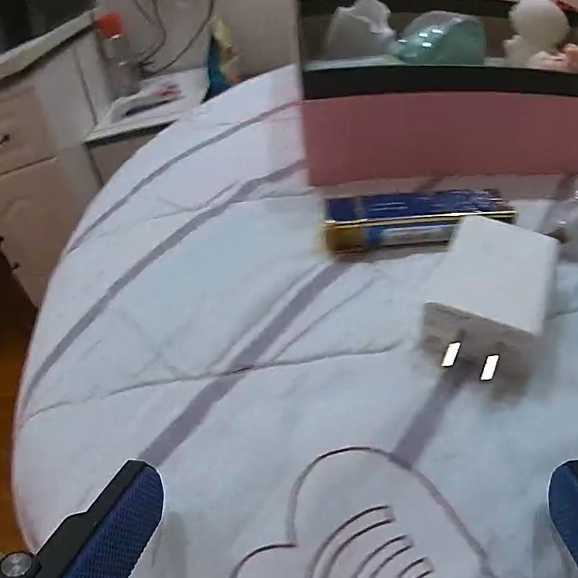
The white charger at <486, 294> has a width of 3.7cm.
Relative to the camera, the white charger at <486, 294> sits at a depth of 13.8cm.
